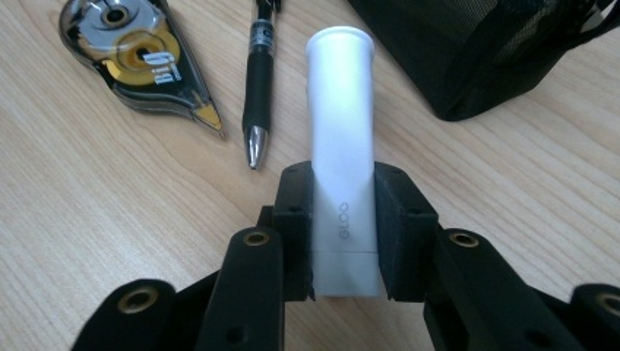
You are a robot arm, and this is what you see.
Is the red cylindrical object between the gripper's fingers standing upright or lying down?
The cylindrical object between the gripper's fingers is white rather than red, and it appears to be lying down.
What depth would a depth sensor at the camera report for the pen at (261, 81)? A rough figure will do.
Approx. 5 inches
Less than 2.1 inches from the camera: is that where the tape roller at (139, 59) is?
No
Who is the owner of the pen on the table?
The owner of the pen cannot be determined from the photograph.
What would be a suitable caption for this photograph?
Robotic gripper among stationery on a wooden surface
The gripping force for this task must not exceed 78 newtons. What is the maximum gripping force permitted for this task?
78 newtons
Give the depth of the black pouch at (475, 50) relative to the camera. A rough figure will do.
Approx. 4 inches
